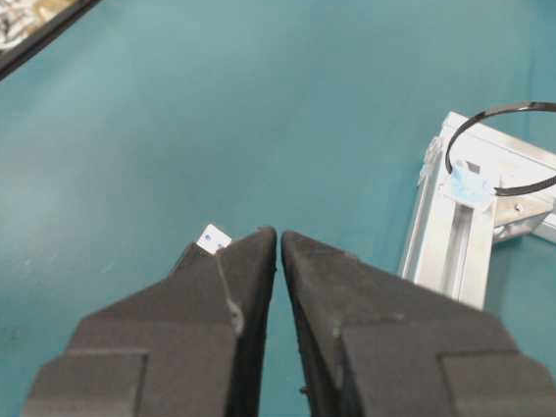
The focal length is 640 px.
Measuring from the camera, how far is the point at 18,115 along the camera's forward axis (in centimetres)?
28.3

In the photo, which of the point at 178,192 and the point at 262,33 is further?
the point at 262,33

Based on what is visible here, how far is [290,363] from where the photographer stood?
24.0 centimetres

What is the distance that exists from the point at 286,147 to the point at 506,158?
10.4cm

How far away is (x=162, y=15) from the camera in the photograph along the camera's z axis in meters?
0.352

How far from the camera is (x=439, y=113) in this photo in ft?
1.166

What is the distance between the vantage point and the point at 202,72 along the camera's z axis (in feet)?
1.085

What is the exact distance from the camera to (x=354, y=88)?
35.1cm

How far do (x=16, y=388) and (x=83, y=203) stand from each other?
8.1 centimetres

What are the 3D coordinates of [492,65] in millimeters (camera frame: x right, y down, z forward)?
(133, -89, 398)

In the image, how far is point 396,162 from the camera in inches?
12.70

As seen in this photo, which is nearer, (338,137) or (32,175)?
(32,175)

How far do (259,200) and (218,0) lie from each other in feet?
0.488

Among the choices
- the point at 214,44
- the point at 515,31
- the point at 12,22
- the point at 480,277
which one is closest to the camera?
the point at 480,277

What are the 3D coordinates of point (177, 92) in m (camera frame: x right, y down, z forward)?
(-0.050, -0.057, 0.317)

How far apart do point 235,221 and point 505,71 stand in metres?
0.220

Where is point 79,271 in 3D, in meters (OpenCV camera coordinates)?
(-0.076, 0.024, 0.243)

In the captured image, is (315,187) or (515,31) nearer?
(315,187)

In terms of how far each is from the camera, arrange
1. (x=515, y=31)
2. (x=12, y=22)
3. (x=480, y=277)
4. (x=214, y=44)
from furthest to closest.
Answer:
(x=515, y=31) > (x=214, y=44) > (x=12, y=22) > (x=480, y=277)

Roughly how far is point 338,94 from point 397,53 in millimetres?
61

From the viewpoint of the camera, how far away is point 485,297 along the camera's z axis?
11.14 inches

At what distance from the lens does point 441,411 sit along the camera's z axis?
6.5 cm

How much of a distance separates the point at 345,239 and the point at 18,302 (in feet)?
0.449
